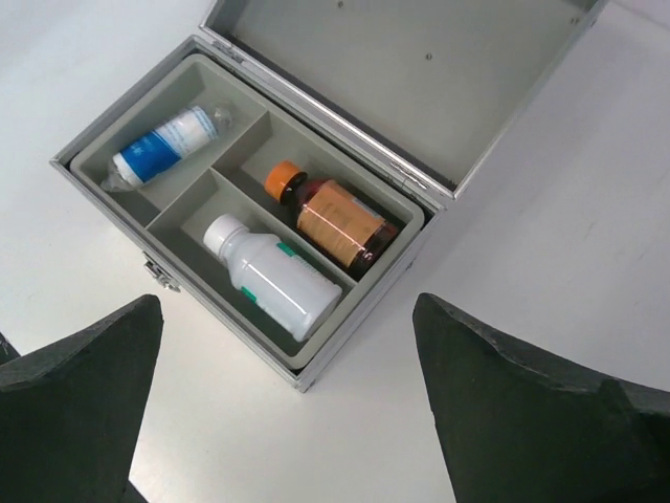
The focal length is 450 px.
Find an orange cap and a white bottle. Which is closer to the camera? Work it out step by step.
Orange cap: pixel (284, 170), depth ≈ 33.1 cm
White bottle: pixel (277, 280), depth ≈ 29.4 cm
Comparison: 29.4 < 33.1
Closer to the camera: white bottle
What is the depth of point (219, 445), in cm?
37.2
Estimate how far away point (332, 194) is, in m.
0.309
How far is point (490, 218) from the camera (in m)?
0.423
